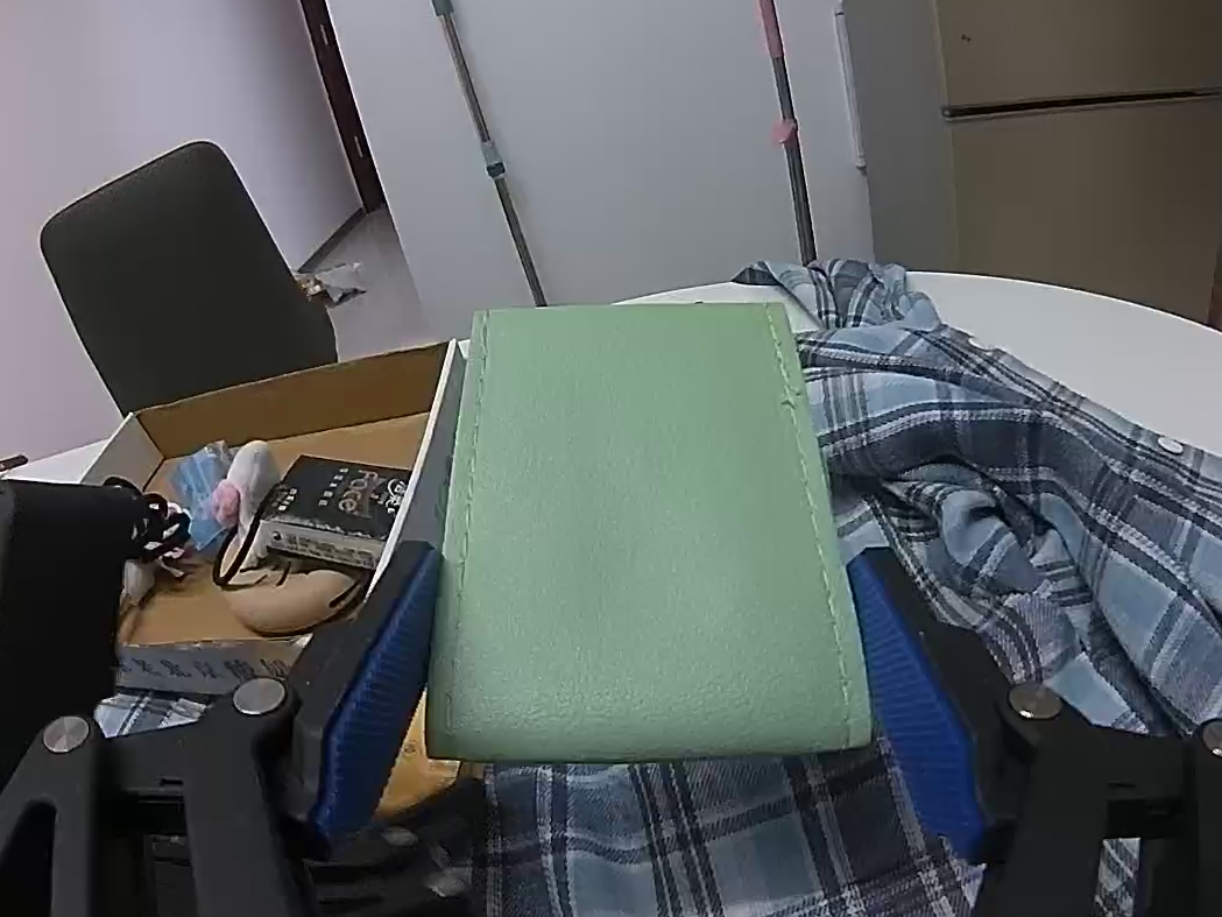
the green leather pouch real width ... 2.7 inches
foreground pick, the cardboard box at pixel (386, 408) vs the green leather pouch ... the green leather pouch
